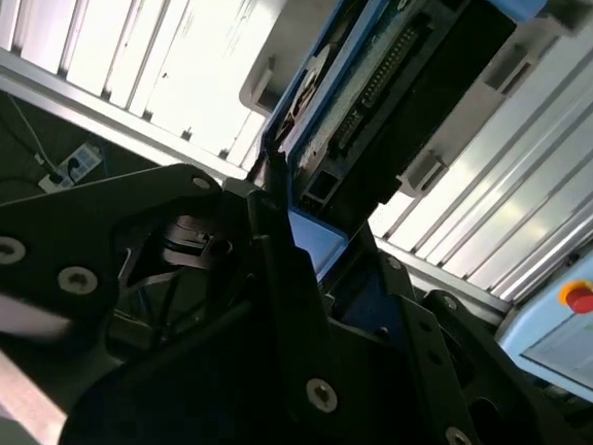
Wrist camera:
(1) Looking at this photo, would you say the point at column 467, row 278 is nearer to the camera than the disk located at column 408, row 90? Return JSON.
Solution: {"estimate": false}
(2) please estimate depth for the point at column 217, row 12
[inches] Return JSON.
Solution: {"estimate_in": 13.2}
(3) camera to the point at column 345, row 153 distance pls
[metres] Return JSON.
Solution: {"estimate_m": 0.113}
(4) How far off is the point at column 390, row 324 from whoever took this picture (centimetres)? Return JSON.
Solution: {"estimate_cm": 10.0}
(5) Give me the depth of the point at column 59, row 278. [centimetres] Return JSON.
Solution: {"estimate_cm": 6.3}
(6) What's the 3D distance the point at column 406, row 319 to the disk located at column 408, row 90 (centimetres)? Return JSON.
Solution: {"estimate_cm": 5.6}
